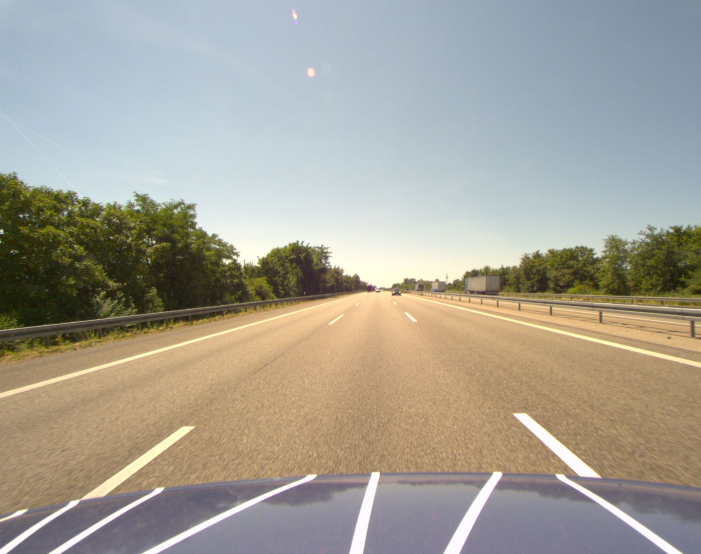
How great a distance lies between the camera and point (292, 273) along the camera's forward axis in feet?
180

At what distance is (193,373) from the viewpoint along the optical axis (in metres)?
7.65

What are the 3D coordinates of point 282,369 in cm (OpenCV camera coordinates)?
(-142, 198, 774)

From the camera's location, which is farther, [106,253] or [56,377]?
[106,253]

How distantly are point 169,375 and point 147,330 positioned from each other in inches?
479

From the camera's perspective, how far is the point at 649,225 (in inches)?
1529

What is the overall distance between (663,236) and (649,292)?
6.71 metres

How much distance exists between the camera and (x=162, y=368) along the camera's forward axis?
27.5ft

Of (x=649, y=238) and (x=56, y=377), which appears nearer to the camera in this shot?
(x=56, y=377)

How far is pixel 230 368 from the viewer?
8.03 m

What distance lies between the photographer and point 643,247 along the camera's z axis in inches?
1510

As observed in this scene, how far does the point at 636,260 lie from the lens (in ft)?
134

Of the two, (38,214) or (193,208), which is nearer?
(38,214)

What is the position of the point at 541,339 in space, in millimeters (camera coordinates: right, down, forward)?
(5637, 1853, 10127)

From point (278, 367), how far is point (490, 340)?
6.23 meters

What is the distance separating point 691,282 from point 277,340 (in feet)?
130

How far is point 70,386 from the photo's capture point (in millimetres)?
7112

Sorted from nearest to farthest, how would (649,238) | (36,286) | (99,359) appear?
(99,359)
(36,286)
(649,238)

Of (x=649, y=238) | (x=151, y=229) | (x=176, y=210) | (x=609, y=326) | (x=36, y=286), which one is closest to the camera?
(x=609, y=326)

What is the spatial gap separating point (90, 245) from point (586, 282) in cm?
6040

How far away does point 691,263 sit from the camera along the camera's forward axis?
3304 centimetres

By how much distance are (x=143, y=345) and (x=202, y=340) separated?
5.82ft

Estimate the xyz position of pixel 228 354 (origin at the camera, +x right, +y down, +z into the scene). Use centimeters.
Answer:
(-327, 210, 990)
